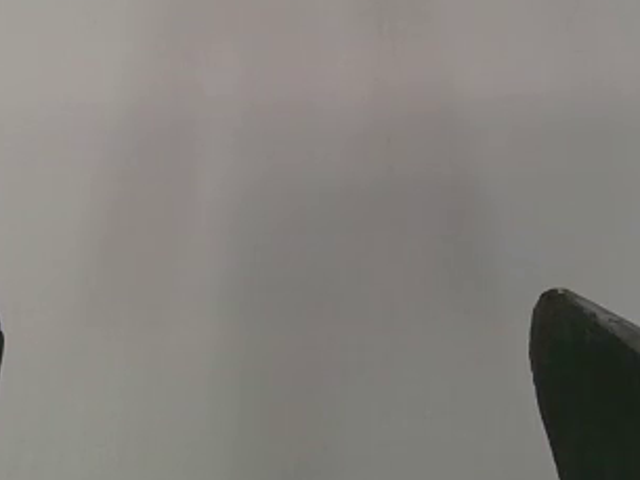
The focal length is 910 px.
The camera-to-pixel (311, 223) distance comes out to 0.247 metres.
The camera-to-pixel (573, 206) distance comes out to 0.250 metres.
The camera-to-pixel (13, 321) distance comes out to 0.233 metres.
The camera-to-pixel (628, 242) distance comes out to 0.246 metres.
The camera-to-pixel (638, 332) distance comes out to 0.122 metres.
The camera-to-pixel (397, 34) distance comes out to 0.275 metres.
